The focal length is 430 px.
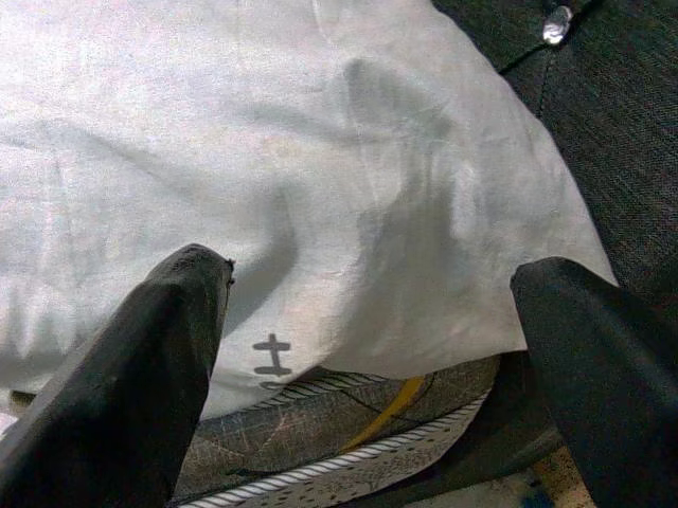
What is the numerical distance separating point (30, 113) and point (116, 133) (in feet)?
0.119

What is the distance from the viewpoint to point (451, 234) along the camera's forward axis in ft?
0.614

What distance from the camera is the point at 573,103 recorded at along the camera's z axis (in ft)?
0.758

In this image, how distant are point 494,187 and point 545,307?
0.103m

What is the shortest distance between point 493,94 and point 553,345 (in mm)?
134

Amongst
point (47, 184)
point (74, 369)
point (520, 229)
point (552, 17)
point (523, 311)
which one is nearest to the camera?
point (74, 369)

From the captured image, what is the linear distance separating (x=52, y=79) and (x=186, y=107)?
5.7 cm

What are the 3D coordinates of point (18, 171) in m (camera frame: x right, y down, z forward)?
(-0.123, -0.031, 0.165)

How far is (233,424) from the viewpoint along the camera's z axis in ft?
0.763

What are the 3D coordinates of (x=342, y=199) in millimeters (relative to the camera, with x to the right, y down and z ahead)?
(1, -20, 166)

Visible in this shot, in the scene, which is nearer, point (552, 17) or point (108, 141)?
point (108, 141)

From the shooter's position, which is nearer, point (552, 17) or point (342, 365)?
point (342, 365)

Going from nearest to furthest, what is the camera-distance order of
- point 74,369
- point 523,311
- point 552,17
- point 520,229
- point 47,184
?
point 74,369 < point 523,311 < point 47,184 < point 520,229 < point 552,17

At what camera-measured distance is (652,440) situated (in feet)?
0.198

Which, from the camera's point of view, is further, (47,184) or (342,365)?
(342,365)

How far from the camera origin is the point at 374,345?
0.645ft

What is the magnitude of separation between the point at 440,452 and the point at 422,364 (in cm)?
18.4

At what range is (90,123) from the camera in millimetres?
165

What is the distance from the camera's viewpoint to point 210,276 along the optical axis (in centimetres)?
8.7

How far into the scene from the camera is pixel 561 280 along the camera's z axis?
8.3 centimetres

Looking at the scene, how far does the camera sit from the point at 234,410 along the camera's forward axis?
227 mm

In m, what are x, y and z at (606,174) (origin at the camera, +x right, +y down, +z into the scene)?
(0.135, -0.040, 0.218)

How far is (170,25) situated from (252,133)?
0.065m
